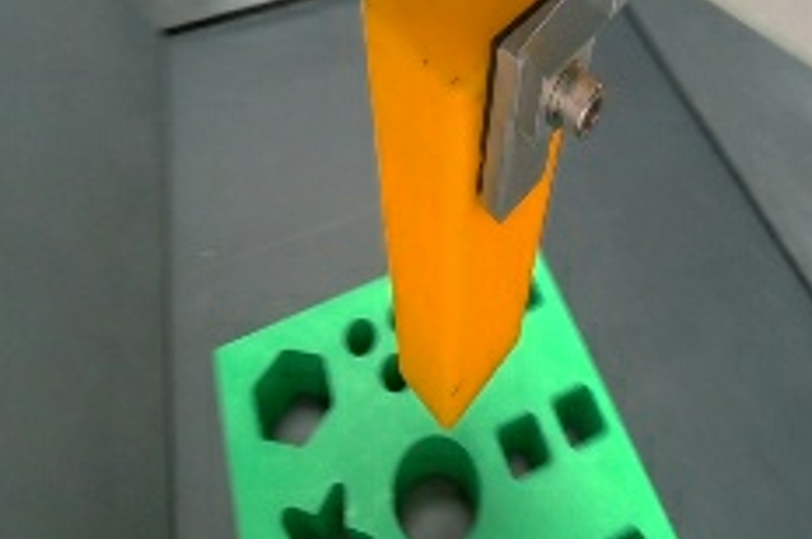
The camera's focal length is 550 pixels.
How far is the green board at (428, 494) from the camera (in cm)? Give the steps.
Physical size ≈ 23.7 cm
Endpoints: (240, 520), (642, 465)
Size in pixels = √((642 - 240)² + (520 - 465)²) = 406 px
Depth = focal length × physical size / size in pixels = 550 × 23.7 / 406 = 32.1 cm
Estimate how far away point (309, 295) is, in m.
0.442
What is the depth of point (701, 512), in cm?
36.0
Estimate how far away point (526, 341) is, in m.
0.364
